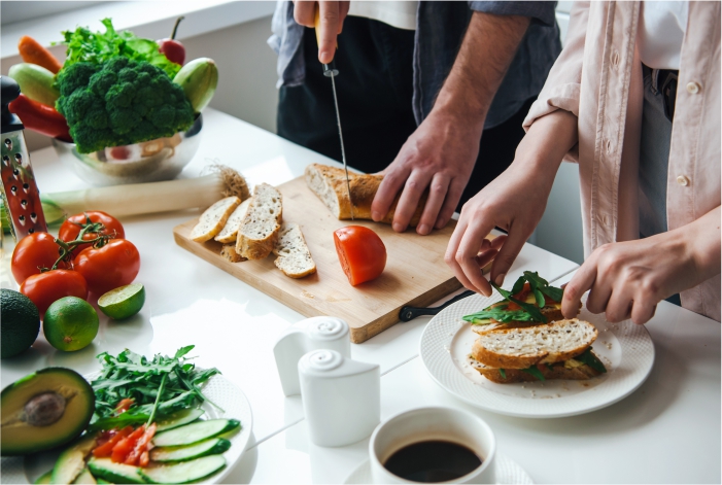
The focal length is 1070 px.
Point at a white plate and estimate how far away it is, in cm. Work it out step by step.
Position in the image: (535, 395)
Edge pixels: (421, 358), (648, 373)
Size in the image = √((648 - 421)² + (373 - 358)²) = 227 px
Physical size ≈ 24.0 cm
Distance = focal length × physical size / size in the image = 1070 × 24.0 / 227 = 113.1 cm
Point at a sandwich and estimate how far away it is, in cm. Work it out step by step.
Position in the image: (531, 337)
Edge pixels: (463, 318), (603, 364)
Size in the image = √((603 - 463)² + (364 - 318)²) = 147 px
Physical size ≈ 15.6 cm
Distance = focal length × physical size / size in the image = 1070 × 15.6 / 147 = 113.6 cm
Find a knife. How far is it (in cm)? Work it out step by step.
Position in the image: (333, 75)
Edge pixels: (316, 7), (351, 219)
Size in the image = √((351 - 316)² + (219 - 7)²) = 215 px
Physical size ≈ 29.7 cm
Distance = focal length × physical size / size in the image = 1070 × 29.7 / 215 = 147.8 cm
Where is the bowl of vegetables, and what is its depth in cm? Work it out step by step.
Position in the image: (116, 105)
Edge pixels: (9, 74), (201, 119)
Size in the image = √((201 - 9)² + (119 - 74)²) = 197 px
Physical size ≈ 29.6 cm
Distance = focal length × physical size / size in the image = 1070 × 29.6 / 197 = 160.8 cm
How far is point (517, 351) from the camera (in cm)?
112.8
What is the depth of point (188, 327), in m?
1.304
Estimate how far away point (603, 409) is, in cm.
111.0
